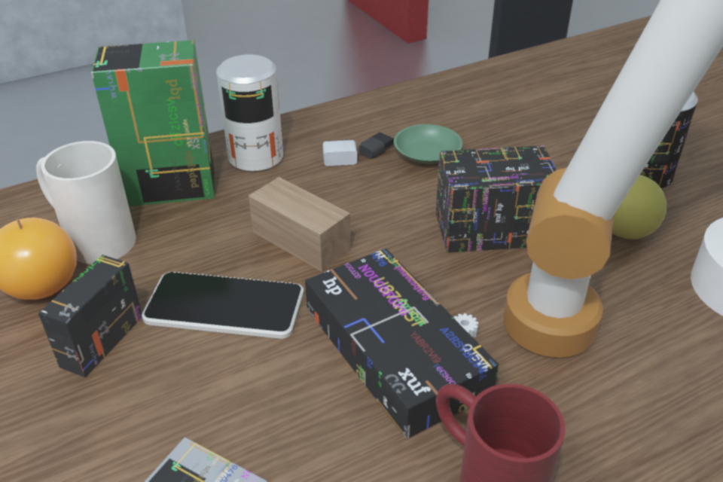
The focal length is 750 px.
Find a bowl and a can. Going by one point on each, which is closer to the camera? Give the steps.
Bowl: at (426, 142), depth ≈ 93.3 cm
Can: at (251, 112), depth ≈ 83.7 cm
Depths: 83.7 < 93.3
Answer: can
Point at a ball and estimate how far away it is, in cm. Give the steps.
Pixel: (640, 210)
Opposite edges: (625, 238), (658, 186)
Span in pixels = √((658 - 625)² + (238 - 186)²) = 62 px
Real span ≈ 6.1 cm
Depth = focal length · real span / span in pixels = 750 · 6.1 / 62 = 73.8 cm
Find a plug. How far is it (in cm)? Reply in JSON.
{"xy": [375, 145], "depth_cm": 90.5}
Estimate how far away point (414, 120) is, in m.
0.983
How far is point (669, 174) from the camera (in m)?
0.844
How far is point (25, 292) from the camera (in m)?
0.691
